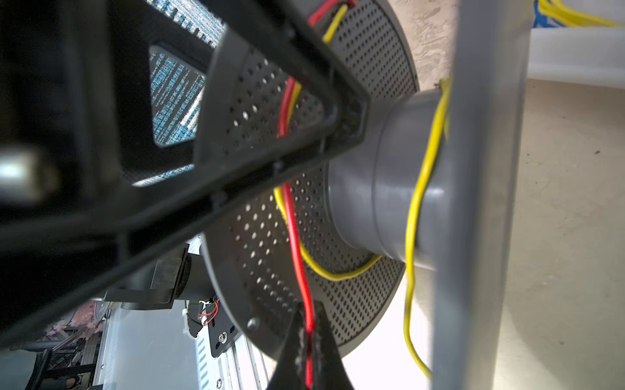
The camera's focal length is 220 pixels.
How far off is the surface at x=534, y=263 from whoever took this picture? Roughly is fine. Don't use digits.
Fifteen centimetres
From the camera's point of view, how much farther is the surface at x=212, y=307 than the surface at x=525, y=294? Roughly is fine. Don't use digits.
Twenty centimetres
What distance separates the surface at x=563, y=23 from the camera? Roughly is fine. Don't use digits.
Fifteen centimetres
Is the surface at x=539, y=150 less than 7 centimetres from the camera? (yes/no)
No
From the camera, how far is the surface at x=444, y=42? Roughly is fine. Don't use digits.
Twenty-five centimetres
